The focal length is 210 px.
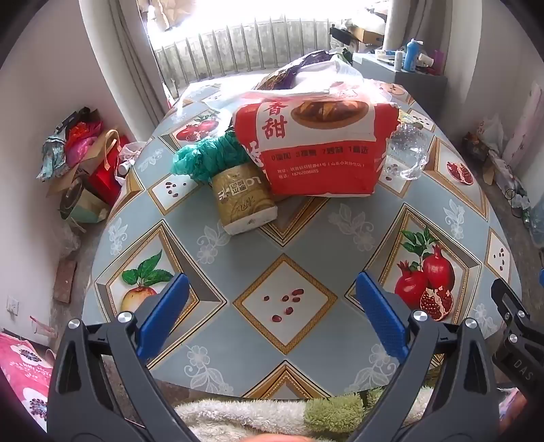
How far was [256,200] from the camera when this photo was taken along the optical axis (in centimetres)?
20.3

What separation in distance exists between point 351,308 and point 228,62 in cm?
247.3

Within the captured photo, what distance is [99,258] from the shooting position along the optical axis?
8.25 inches

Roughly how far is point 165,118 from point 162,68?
2168mm

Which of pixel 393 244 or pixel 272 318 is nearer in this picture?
pixel 272 318

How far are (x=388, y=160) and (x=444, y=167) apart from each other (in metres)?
0.106

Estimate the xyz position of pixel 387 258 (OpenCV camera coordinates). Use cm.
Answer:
(11.3, 4.1, 18.2)

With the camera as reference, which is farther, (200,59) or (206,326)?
(200,59)

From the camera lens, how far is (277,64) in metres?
1.856

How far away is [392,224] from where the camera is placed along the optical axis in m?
0.202

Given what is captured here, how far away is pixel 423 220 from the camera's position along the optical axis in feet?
0.649

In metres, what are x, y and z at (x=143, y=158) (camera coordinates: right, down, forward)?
(-0.238, -0.107, 0.321)

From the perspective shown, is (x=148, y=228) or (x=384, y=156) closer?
(x=384, y=156)

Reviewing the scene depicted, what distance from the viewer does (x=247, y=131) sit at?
0.198 metres

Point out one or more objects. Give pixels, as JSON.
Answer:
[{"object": "window", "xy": [272, 20]}]

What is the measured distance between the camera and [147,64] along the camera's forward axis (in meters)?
0.825

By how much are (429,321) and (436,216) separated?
0.659ft

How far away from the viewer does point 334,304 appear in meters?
0.167
